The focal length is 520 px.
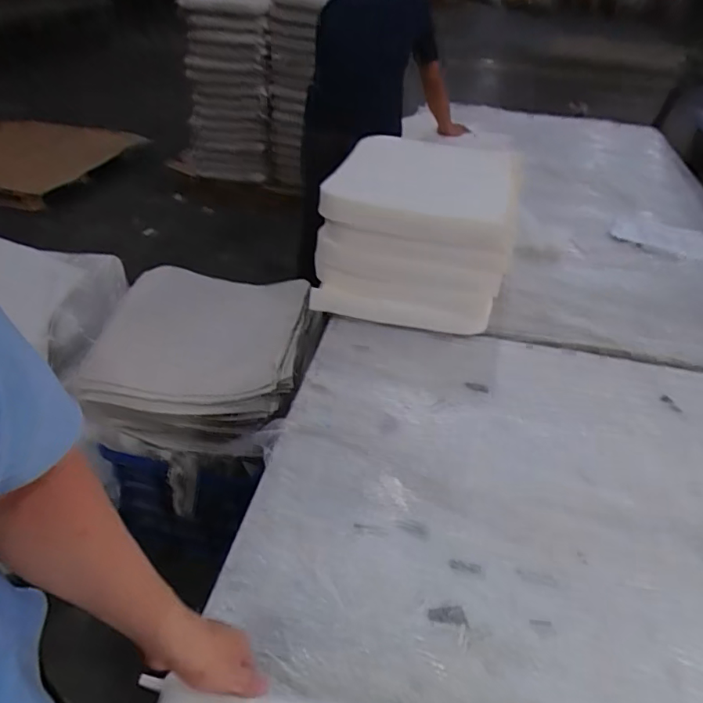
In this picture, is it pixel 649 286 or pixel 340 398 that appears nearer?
pixel 340 398

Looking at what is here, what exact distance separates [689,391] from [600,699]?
680 mm

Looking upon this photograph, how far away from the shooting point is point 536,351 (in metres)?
1.176

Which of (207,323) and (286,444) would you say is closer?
(286,444)

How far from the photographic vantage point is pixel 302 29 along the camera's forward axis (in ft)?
8.017

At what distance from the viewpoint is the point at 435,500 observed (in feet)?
2.818

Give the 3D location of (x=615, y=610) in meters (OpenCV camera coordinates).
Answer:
(0.377, 0.369, 0.740)

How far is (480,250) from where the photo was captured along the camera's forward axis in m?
1.090

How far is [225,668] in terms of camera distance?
52.7cm

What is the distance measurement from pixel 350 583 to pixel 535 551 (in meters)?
0.291

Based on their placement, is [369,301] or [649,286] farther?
[649,286]

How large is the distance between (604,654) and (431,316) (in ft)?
2.327

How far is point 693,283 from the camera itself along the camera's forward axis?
1.414 metres

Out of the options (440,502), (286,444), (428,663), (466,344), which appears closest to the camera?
(428,663)

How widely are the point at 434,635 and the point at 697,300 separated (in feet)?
3.811

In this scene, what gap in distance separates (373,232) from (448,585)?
2.361 feet

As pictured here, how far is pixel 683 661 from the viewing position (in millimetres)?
687

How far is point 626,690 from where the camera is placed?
65.9cm

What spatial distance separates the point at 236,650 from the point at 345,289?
81.7 centimetres

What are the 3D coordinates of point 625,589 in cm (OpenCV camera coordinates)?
(40.1, 35.0, 76.0)

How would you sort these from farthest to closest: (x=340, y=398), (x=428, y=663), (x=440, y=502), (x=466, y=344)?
(x=466, y=344)
(x=340, y=398)
(x=440, y=502)
(x=428, y=663)

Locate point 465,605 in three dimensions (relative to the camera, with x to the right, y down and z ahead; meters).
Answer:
(0.162, 0.360, 0.735)

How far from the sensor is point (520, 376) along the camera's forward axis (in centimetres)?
110.3
